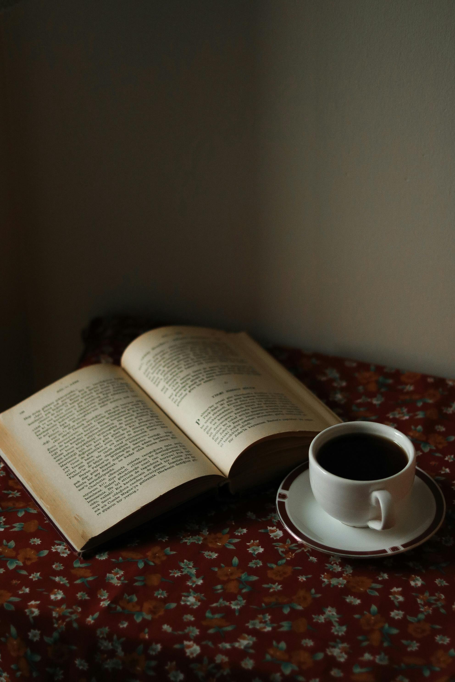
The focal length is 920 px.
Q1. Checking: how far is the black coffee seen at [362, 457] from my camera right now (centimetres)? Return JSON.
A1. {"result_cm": 78.6}

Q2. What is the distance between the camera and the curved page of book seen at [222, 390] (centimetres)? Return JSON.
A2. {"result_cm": 92.8}

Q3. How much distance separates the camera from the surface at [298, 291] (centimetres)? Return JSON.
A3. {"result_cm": 109.4}

